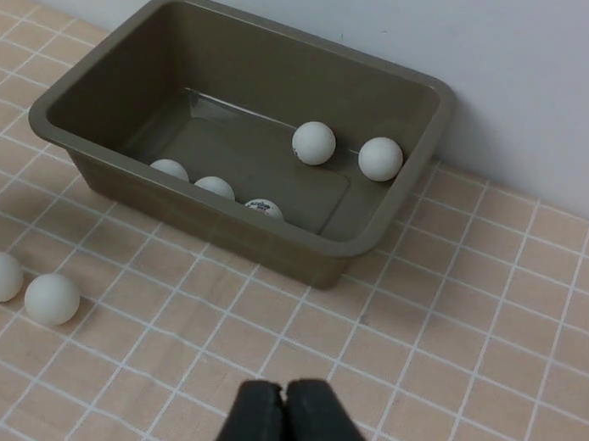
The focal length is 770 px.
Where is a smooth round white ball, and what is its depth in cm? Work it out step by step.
Pixel: (51, 298)
Opposite edges: (25, 299), (80, 299)
Span in the image = 80 - 25 = 55 px
Actual span ~ 4.0 cm
Distance from the camera = focal length * actual span / span in the image = 770 * 4.0 / 55 = 56.0 cm
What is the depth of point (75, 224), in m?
0.671
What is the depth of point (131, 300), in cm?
62.1
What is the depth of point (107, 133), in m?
0.716
